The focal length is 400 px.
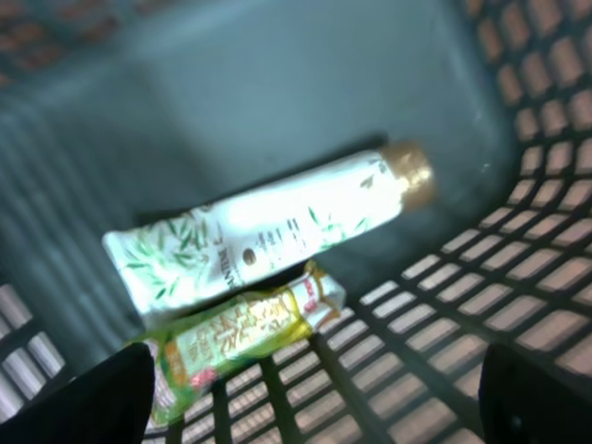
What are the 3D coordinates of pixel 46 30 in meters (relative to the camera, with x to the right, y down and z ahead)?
(-0.134, -0.103, 0.218)

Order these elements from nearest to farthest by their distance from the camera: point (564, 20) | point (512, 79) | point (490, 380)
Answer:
point (490, 380)
point (564, 20)
point (512, 79)

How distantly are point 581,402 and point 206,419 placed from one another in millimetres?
229

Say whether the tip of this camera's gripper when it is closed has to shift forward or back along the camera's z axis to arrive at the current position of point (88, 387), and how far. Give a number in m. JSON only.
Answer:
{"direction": "back", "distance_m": 0.022}

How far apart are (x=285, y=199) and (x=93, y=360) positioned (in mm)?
168

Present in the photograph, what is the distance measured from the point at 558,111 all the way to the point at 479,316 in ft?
0.521

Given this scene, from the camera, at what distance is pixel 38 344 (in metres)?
0.243

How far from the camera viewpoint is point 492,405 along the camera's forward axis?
0.081 m

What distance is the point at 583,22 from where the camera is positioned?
0.221m

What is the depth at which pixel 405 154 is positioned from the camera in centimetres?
26.7

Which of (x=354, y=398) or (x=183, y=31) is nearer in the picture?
(x=354, y=398)

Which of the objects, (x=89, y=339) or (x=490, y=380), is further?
(x=89, y=339)

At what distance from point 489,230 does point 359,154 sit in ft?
0.352

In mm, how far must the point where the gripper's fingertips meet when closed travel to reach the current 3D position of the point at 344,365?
145

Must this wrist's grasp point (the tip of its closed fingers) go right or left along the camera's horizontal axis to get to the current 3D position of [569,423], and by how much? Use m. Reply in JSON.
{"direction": "right", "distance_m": 0.038}

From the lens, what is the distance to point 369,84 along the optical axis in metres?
0.296

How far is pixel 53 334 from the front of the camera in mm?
259

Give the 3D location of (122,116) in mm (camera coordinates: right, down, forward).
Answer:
(-114, -70, 268)

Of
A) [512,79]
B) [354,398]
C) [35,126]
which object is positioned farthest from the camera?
[512,79]

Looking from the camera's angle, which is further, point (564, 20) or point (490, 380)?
point (564, 20)

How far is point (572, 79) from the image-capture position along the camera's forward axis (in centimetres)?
24.3

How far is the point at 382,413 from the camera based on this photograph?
18.4cm

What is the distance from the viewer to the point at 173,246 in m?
0.251

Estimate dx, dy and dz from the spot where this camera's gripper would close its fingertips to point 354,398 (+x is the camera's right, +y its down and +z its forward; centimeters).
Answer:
(2.7, 5.6, 10.6)

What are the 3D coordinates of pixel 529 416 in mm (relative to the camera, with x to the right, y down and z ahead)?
(41, 34, 67)

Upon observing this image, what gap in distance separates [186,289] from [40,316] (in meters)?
0.096

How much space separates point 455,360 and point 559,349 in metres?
0.045
